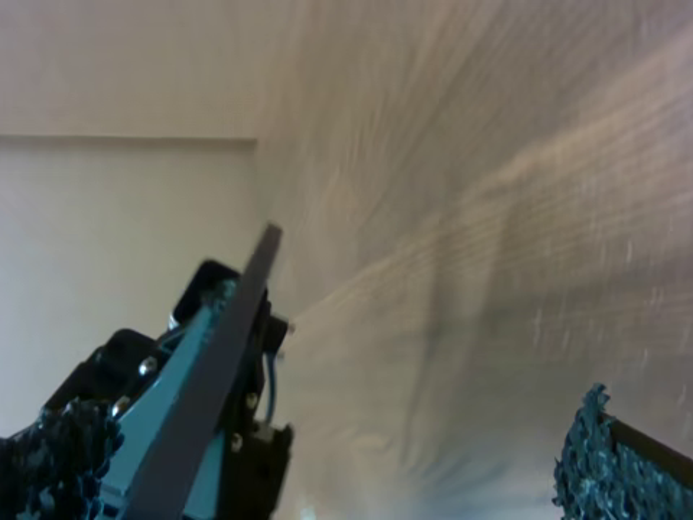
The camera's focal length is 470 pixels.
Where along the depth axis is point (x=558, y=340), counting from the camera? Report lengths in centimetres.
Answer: 23.4
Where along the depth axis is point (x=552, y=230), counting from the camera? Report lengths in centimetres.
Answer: 23.1
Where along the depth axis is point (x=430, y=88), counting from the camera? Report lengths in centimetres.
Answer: 32.0
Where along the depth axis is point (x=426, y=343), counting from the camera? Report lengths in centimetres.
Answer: 36.2
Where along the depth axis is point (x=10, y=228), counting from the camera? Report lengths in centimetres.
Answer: 82.1
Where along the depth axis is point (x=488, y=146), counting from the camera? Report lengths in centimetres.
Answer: 27.0
